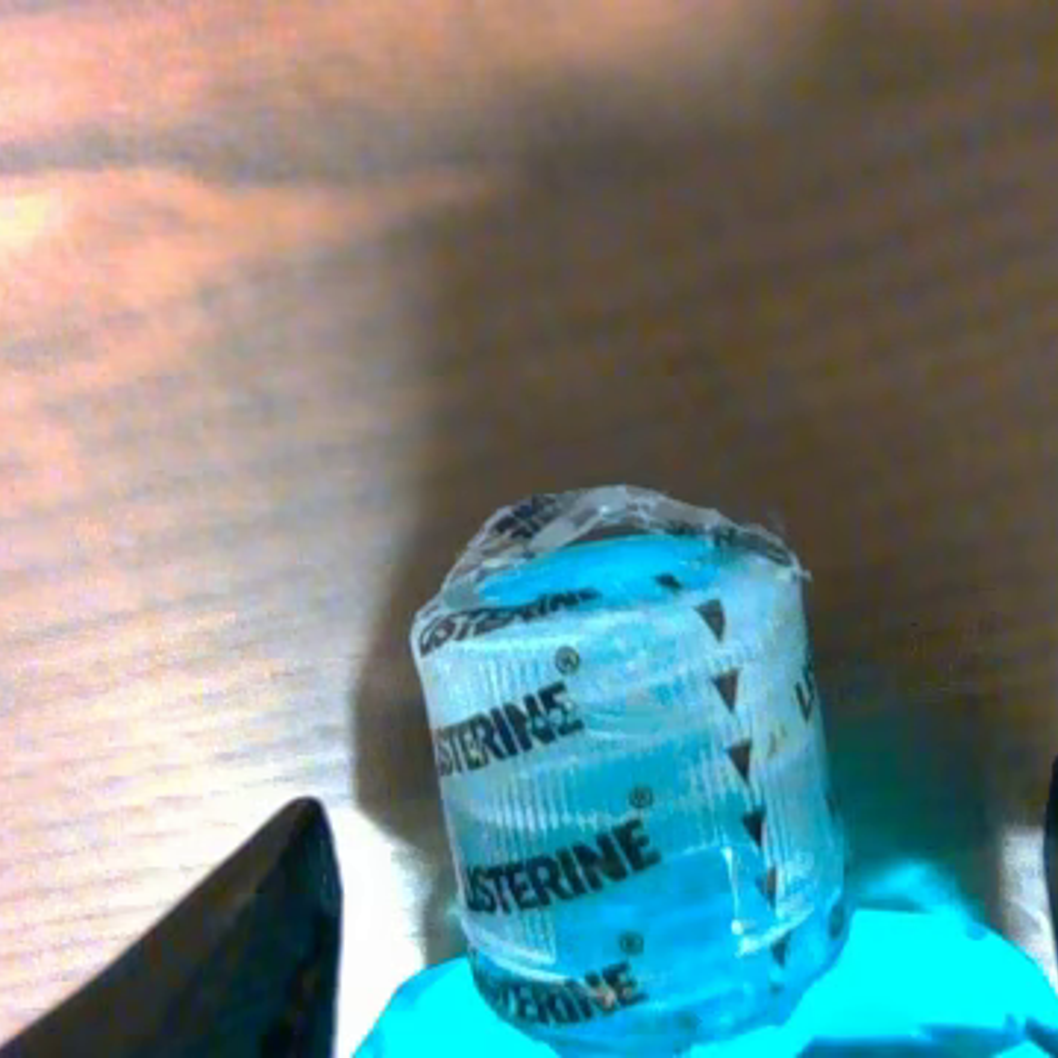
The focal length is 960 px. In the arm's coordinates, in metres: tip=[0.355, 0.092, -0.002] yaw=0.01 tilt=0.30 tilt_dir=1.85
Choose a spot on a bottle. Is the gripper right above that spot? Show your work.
Bottle: at (689, 941)
Spot straight below the gripper: (662, 875)
Offset right in the picture: about 0.004 m
Offset up in the picture: about 0.006 m (as if seen from straight overhead; perspective puts the point's pixel below the landing spot)
Picture right, in the arm's axes = (cos(yaw), sin(yaw)) = (cos(0.01), sin(0.01)) = (1.000, 0.010)
Picture up, in the arm's axes = (-sin(yaw), cos(yaw)) = (-0.010, 1.000)
Move = offset right * picture right + offset up * picture up = 0.004 * (1.000, 0.010) + 0.006 * (-0.010, 1.000) = (0.004, 0.006) m
New position = tip + move = (0.355, 0.092) + (0.004, 0.006) = (0.359, 0.098) m
Distance to move = sqrt(0.004^2 + 0.006^2) = 0.007 m
Lined up (within 0.02 m)? 0.007 < 0.02, so yes
